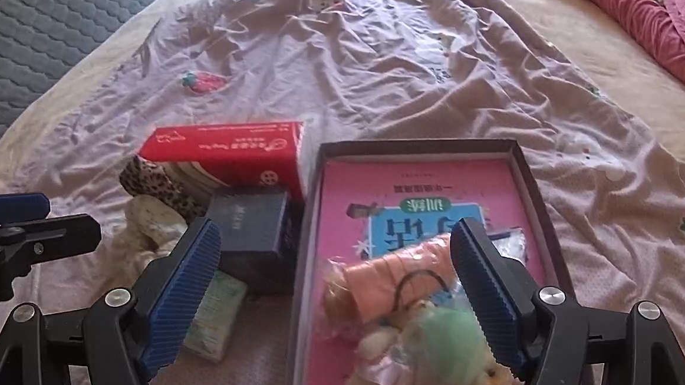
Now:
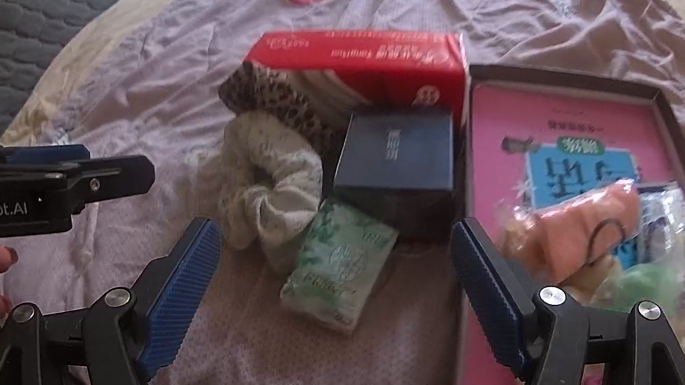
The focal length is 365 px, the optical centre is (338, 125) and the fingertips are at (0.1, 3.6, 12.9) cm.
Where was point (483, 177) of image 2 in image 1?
[325, 239]
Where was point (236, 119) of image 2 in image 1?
[132, 200]
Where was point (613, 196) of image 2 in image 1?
[427, 249]
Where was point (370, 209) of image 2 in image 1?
[224, 267]
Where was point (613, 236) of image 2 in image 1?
[426, 284]
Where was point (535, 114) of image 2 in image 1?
[382, 180]
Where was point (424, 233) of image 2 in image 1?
[272, 285]
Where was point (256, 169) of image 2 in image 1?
[148, 238]
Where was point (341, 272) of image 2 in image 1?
[202, 314]
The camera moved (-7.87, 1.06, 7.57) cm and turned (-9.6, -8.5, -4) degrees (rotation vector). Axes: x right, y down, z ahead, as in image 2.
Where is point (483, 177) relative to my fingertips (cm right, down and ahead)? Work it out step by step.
Same point in image 1: (325, 239)
Lens distortion: too large to triangulate
Depth by eye: about 26.6 cm
Right of the camera: about 11.3 cm
Down from the camera: about 4.1 cm
From the fingertips = (right, down, depth) - fingertips = (11.3, 4.1, 26.6) - (0.1, 3.6, 12.9) = (11.2, 0.5, 13.7) cm
If I closed now, would that point be between the fingertips? no
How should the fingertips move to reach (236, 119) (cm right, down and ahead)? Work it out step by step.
Same point in image 1: (132, 200)
Lens distortion: too large to triangulate
Depth by eye: about 26.5 cm
Right of the camera: about -7.7 cm
Down from the camera: about -0.4 cm
From the fingertips = (right, down, depth) - fingertips = (-7.7, -0.4, 26.5) - (0.1, 3.6, 12.9) = (-7.8, -4.0, 13.6) cm
If I closed now, would that point be between the fingertips? no
